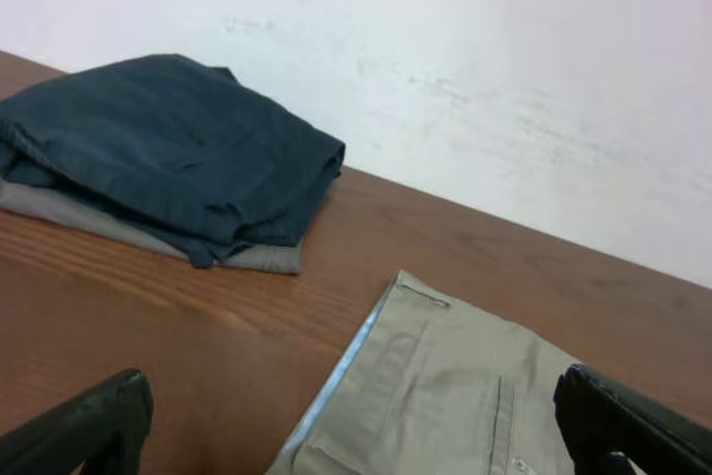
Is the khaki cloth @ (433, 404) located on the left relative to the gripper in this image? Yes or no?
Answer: No
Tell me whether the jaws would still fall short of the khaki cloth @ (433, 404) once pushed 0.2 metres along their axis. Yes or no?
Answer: No
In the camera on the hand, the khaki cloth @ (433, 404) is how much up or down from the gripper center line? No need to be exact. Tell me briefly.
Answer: 0.16 metres down in the wrist view.
